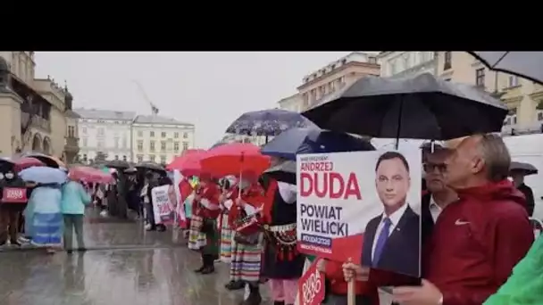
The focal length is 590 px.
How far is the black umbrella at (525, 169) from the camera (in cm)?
812.5
